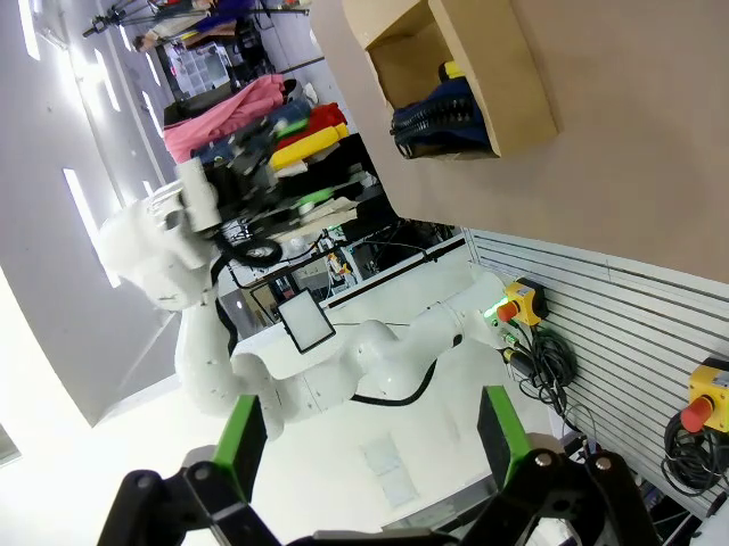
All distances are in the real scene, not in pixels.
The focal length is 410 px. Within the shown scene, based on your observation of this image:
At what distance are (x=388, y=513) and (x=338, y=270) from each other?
2.127 metres

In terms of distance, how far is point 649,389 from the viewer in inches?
23.04

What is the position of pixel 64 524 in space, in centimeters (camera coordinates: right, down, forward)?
(-198.9, 161.4, 182.2)

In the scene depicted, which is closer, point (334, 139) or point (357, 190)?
point (334, 139)

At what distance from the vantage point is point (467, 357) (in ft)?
7.269

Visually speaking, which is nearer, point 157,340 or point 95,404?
point 95,404

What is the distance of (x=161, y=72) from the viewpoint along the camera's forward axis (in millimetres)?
7206

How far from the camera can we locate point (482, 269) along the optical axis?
41.87 inches

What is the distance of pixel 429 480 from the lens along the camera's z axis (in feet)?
7.539

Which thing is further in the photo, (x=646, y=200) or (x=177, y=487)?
(x=646, y=200)

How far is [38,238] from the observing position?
2.064 metres

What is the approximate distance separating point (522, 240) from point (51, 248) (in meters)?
2.807

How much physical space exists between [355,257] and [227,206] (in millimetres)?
2828

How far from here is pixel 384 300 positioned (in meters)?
1.272

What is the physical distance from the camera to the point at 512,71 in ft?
1.165

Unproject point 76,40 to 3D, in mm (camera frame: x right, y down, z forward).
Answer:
(-3658, -3050, 3613)

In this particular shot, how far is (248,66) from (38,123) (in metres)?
5.324

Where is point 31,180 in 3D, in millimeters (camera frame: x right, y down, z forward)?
(-2371, -714, 2159)

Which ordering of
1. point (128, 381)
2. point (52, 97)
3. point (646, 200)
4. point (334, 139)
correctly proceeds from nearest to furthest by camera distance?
point (646, 200), point (334, 139), point (128, 381), point (52, 97)

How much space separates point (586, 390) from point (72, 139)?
14.103 ft

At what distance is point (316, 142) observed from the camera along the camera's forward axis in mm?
1874

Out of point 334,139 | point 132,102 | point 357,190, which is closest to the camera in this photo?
point 334,139

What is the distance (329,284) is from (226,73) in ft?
18.183
